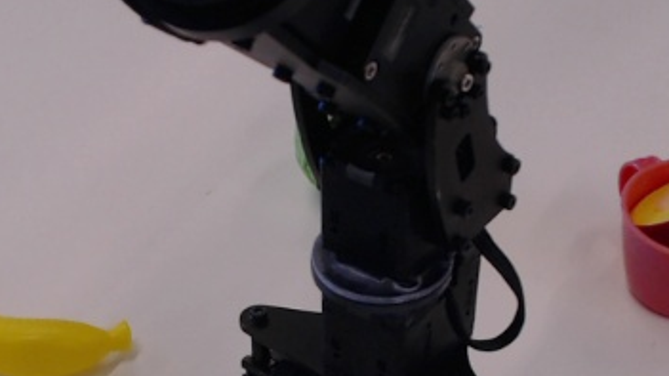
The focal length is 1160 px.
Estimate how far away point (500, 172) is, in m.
0.315
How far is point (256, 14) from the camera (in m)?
0.230
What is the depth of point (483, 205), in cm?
31.5
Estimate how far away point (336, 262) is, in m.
0.324
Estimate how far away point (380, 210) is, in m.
0.302
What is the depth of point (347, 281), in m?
0.318
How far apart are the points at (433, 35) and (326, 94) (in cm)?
2.8
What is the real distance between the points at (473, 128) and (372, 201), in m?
0.032
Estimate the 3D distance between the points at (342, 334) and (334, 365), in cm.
1.4
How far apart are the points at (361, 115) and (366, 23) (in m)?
0.036
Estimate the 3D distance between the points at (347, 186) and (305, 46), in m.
0.064
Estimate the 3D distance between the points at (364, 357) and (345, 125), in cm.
6.7
